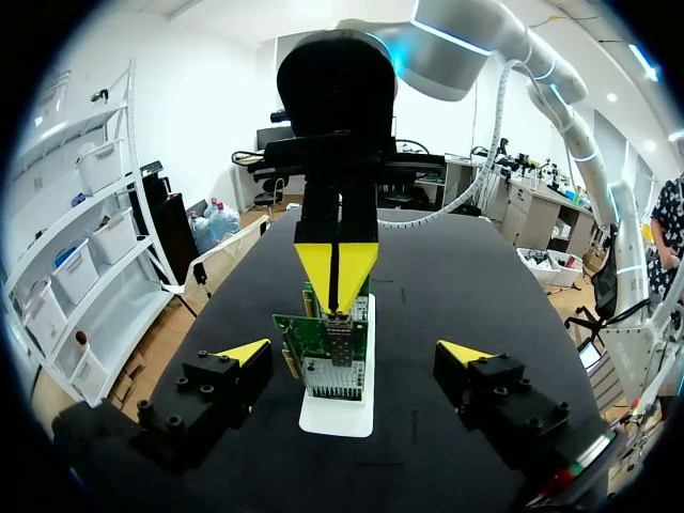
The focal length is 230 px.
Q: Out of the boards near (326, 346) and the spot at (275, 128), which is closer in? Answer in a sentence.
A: The nearer one is the boards near (326, 346).
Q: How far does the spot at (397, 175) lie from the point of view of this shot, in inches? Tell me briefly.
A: Estimated at 5.9 inches.
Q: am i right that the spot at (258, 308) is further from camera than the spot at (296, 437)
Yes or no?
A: Yes.
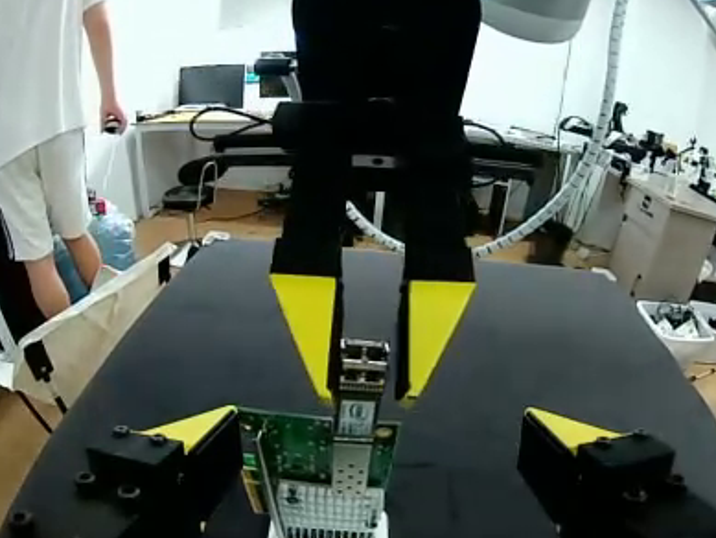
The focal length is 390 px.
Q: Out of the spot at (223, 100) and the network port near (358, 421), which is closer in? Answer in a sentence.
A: The nearer one is the network port near (358, 421).
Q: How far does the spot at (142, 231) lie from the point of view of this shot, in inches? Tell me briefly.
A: Estimated at 95.3 inches.
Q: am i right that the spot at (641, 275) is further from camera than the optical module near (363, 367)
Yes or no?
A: Yes.
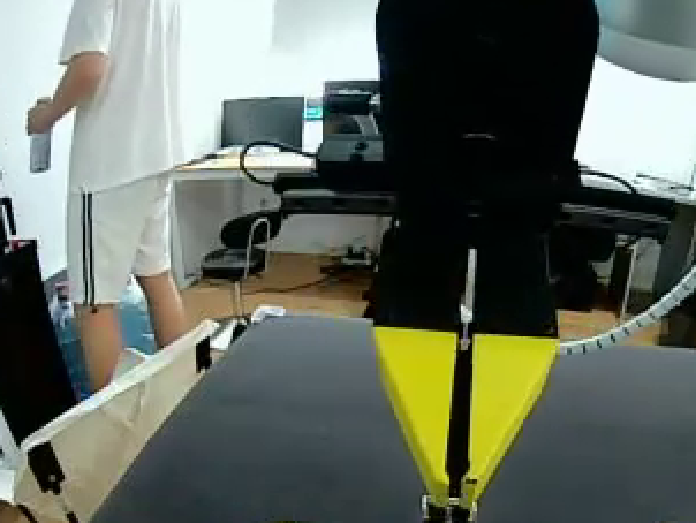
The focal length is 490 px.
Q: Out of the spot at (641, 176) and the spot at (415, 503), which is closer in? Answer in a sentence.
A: The nearer one is the spot at (415, 503).
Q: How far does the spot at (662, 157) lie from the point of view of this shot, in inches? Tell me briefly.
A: Estimated at 94.6 inches.
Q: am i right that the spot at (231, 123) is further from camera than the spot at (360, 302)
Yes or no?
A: Yes.
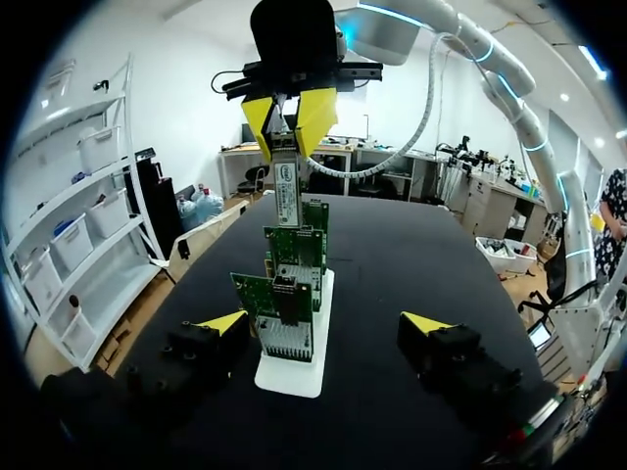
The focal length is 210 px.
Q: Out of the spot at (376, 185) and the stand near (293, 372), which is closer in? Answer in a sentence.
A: The nearer one is the stand near (293, 372).
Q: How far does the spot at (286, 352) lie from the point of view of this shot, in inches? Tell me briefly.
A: Estimated at 7.5 inches.
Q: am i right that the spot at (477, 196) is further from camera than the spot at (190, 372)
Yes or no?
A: Yes.
